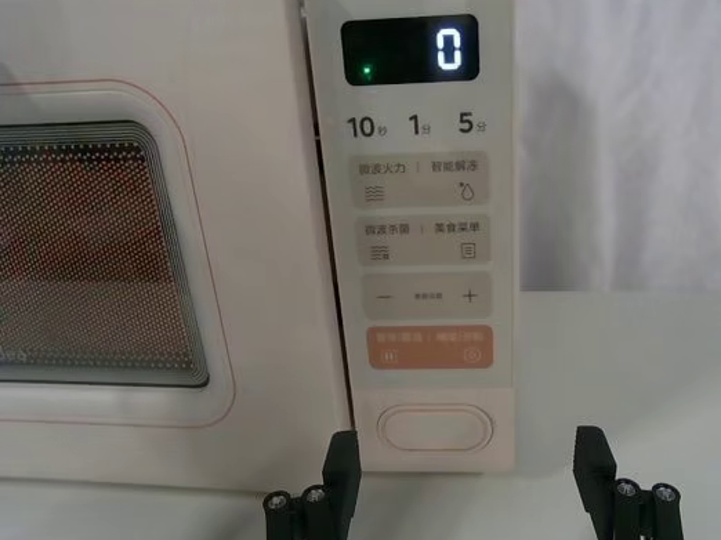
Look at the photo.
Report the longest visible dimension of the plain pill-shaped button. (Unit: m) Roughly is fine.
~0.06 metres

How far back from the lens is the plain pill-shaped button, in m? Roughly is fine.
~0.27 metres

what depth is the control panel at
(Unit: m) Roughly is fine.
~0.23 metres

